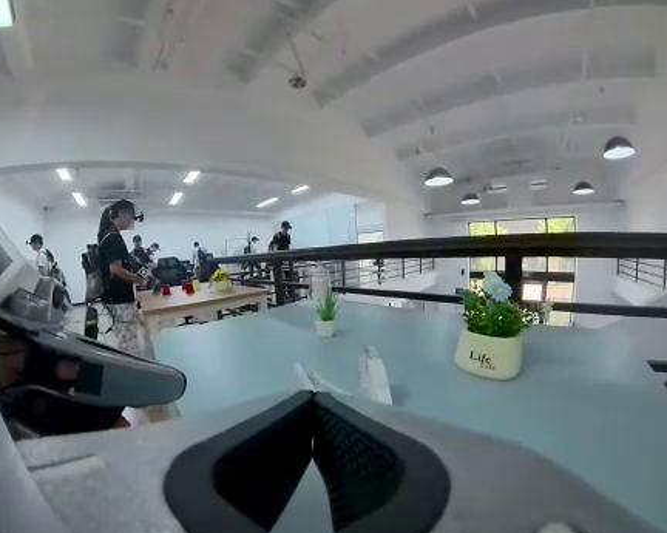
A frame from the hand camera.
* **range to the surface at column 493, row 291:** 35.1 cm
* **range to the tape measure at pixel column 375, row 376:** 33.8 cm
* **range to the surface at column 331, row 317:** 64.0 cm
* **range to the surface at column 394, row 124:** 407.4 cm
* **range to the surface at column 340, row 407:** 8.6 cm
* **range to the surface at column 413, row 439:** 6.2 cm
